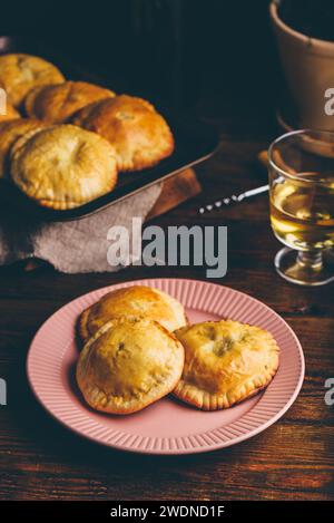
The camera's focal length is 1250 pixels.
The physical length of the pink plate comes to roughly 23.6 centimetres.
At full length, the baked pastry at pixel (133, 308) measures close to 9.3 centimetres.
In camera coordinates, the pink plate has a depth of 108.1 centimetres.
